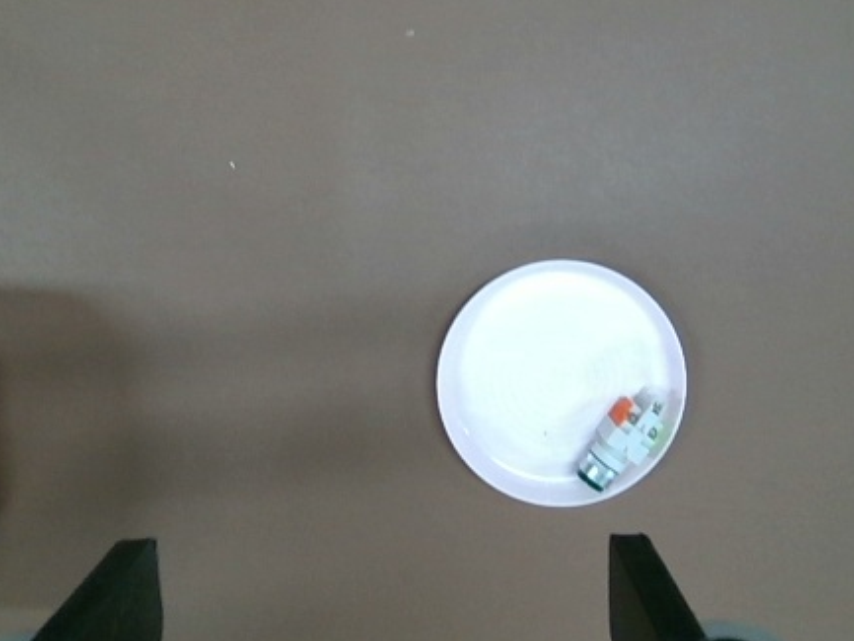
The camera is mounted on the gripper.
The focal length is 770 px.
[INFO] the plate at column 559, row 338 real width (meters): 0.184
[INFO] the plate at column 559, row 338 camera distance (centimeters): 58.1
